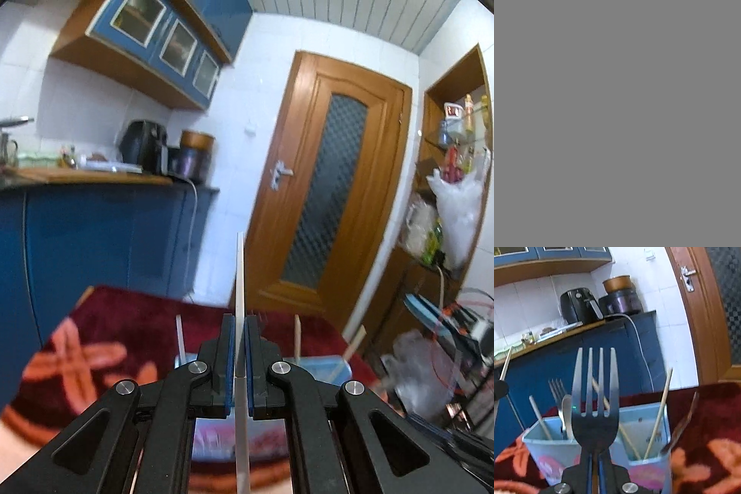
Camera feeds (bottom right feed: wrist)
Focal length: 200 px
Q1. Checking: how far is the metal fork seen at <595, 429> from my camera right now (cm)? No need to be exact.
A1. 10 centimeters

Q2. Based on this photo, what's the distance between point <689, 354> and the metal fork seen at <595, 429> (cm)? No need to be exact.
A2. 151 centimeters

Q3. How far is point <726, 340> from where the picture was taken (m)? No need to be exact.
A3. 1.20 meters

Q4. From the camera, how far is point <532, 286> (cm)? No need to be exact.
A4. 130 centimeters

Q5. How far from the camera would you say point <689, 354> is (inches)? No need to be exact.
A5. 59 inches

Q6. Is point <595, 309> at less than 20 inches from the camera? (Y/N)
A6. N

